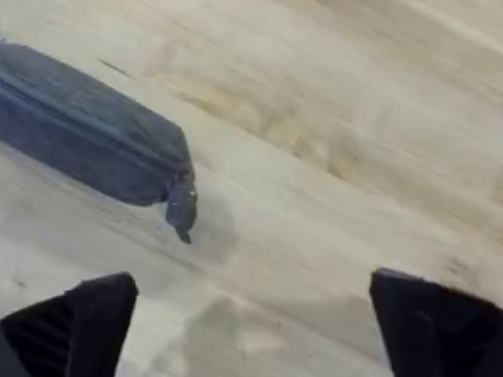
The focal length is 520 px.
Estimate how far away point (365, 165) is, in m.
0.479
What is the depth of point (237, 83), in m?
0.480
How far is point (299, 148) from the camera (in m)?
0.477
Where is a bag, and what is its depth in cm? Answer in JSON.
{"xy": [44, 115], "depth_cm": 37.0}
